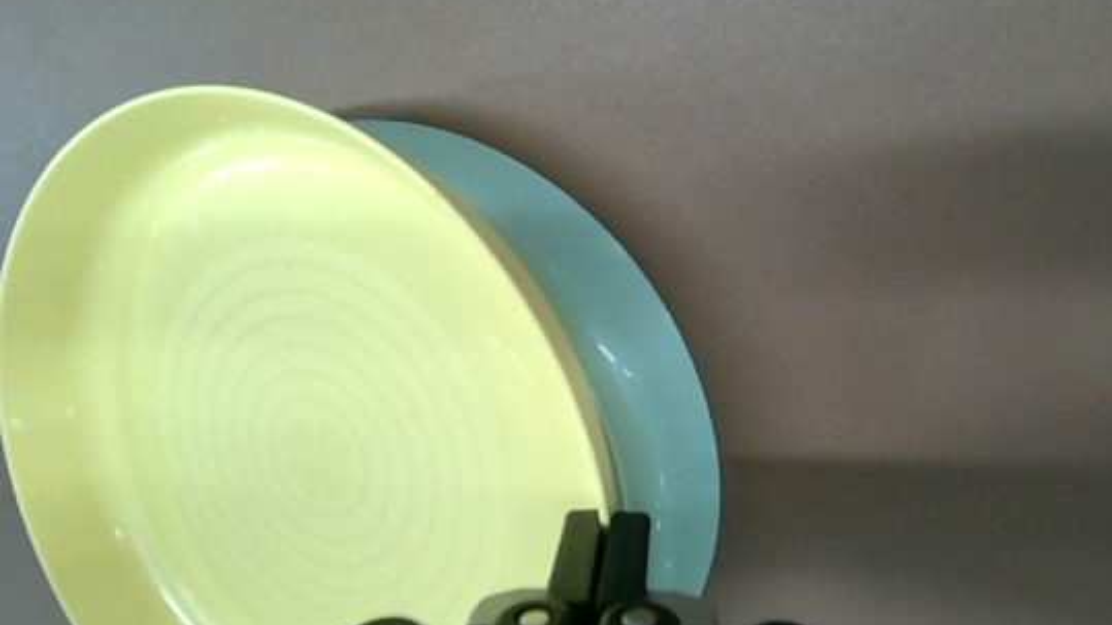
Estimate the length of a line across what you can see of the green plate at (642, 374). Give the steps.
Real size ≈ 11.4 cm
Edge pixels: (460, 136), (717, 539)
Size in the image = √((717 − 460)² + (539 − 136)²) = 478 px
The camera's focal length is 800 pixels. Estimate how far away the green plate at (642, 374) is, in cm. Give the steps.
Distance = focal length × real size / size in the image = 800 × 11.4 / 478 = 19.1 cm
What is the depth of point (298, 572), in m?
0.22
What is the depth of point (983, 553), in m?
0.18
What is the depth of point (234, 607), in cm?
23.1
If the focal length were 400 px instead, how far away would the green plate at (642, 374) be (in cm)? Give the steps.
Distance = focal length × real size / size in the image = 400 × 11.4 / 478 = 9.5 cm
